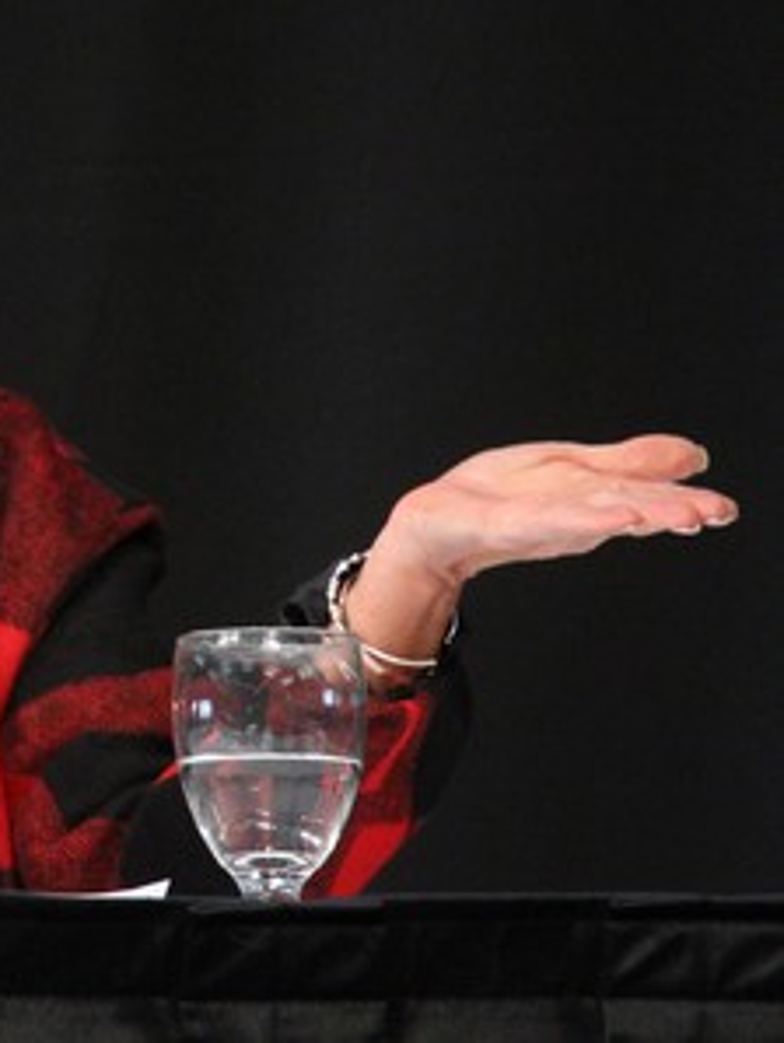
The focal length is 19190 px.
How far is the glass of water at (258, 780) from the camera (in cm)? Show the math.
Endpoints: (270, 626), (270, 902)
Actual span ≈ 10.6 cm
Apparent span = 902 - 626 = 276 px
Distance from the camera = focal length × actual span / apparent span = 19190 × 10.6 / 276 = 737.0 cm
